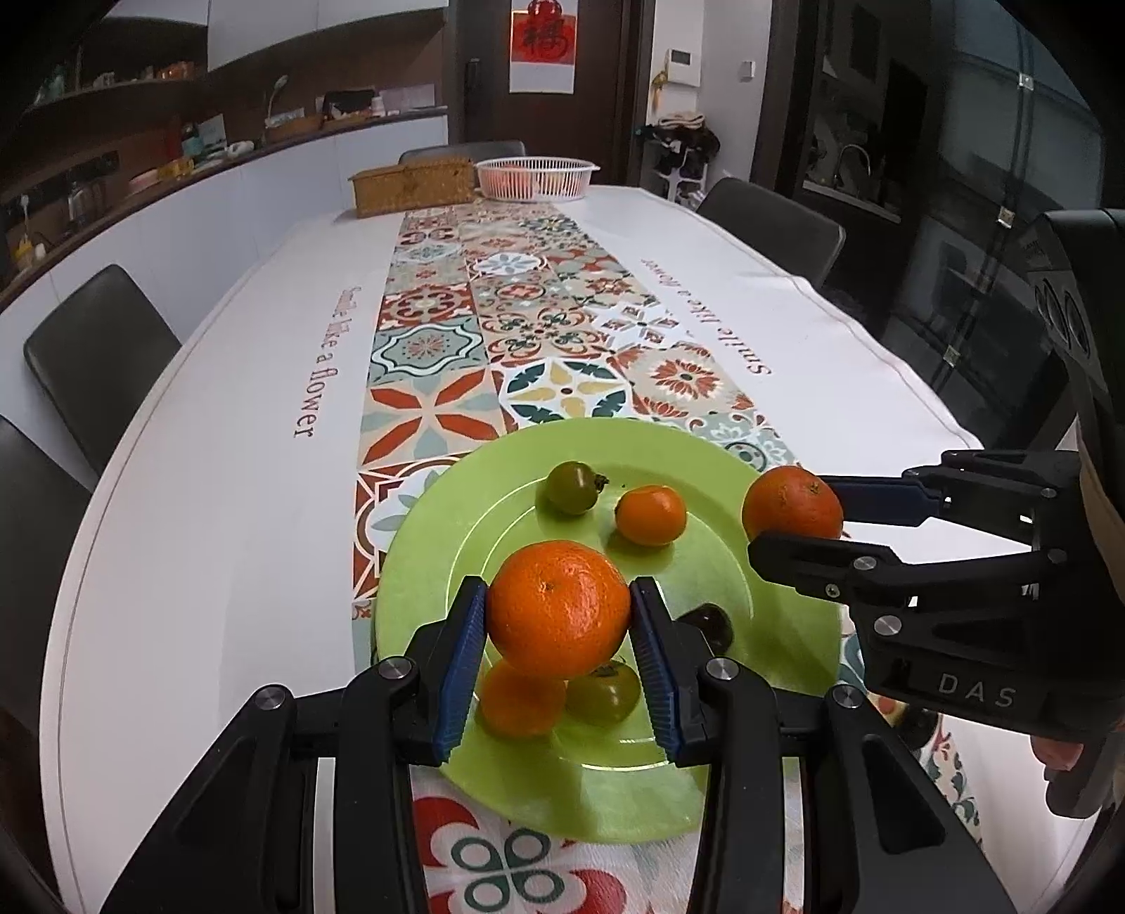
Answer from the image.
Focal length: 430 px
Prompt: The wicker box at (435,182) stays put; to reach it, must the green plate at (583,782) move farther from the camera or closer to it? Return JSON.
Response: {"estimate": "farther"}

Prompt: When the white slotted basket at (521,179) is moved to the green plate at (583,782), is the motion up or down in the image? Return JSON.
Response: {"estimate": "down"}

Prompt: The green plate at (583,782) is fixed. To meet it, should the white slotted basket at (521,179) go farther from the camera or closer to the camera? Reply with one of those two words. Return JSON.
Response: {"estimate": "closer"}

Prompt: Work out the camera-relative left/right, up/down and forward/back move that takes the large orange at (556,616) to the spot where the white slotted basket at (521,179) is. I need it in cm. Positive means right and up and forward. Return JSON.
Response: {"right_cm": -7.4, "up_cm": 64.0, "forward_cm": 62.4}

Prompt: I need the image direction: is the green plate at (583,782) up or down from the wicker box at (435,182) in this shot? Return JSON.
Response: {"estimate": "down"}

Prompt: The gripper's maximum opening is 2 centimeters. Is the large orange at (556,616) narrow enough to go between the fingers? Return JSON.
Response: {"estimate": false}

